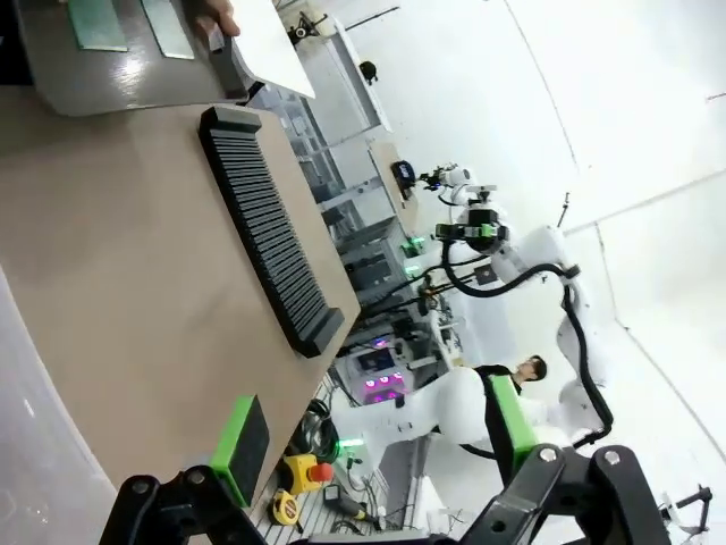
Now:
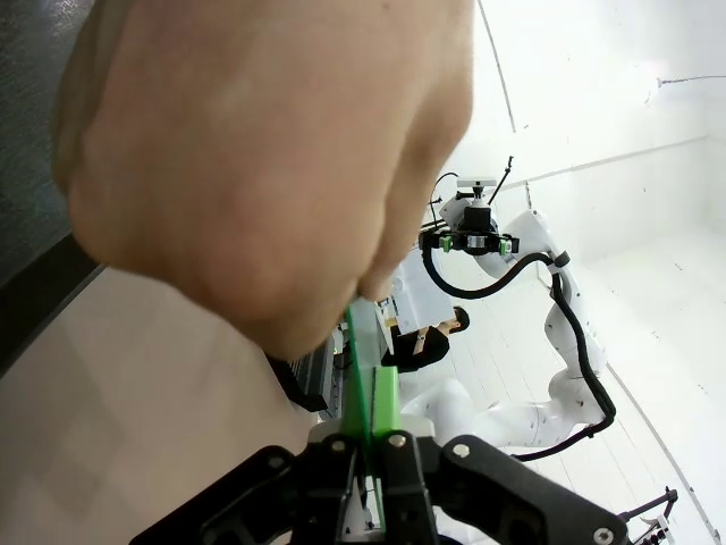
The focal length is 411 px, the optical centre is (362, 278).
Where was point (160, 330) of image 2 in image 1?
[180, 250]
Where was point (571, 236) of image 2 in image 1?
[642, 275]
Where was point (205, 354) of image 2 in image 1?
[213, 278]
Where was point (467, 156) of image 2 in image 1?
[535, 201]
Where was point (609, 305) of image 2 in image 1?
[685, 340]
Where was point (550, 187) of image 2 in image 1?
[619, 226]
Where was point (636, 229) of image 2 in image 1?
[709, 260]
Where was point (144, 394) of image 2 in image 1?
[160, 275]
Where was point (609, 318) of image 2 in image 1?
[685, 352]
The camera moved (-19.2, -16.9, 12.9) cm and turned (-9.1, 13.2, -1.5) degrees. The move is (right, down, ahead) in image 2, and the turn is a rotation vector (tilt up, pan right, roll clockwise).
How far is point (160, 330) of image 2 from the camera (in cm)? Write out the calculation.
Match in image 1: (180, 250)
Lens distortion: too large to triangulate
Estimated depth: about 31.6 cm
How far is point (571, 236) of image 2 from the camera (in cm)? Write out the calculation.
Match in image 1: (642, 275)
Lens distortion: too large to triangulate
Estimated depth: about 458.7 cm
